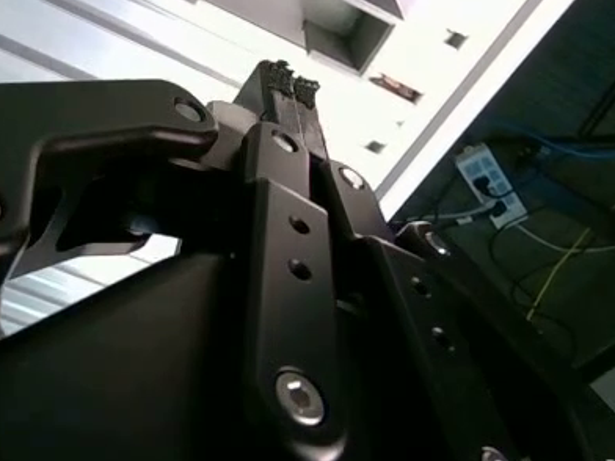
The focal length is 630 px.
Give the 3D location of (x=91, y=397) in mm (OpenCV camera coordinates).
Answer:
(-23, 18, 64)

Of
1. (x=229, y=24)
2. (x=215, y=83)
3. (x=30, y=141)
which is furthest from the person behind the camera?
(x=215, y=83)

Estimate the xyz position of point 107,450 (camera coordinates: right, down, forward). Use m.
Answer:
(-0.020, 0.022, 0.060)

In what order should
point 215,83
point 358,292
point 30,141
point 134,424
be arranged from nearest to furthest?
point 134,424, point 30,141, point 358,292, point 215,83

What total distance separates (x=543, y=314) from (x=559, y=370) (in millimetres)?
1700

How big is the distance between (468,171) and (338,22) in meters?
1.129

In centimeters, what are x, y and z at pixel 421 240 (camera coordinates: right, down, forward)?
(2.3, 0.2, 13.2)

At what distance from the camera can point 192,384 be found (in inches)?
2.88

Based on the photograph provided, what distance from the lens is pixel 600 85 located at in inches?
51.39

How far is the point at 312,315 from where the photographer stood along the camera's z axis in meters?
0.084

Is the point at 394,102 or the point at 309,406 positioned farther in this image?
the point at 394,102

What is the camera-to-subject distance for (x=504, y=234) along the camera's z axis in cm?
153.9

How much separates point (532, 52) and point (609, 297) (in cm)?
74.3

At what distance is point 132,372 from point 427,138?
13.80 inches

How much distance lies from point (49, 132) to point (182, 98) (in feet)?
0.119

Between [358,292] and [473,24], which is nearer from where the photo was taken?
[358,292]

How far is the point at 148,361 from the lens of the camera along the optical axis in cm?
7.2

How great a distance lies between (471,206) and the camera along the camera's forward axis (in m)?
1.501

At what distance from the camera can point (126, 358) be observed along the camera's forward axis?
0.232ft

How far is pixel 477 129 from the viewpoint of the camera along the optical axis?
1358 mm

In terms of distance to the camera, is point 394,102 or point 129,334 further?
point 394,102

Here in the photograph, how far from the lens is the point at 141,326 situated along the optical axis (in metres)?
0.076
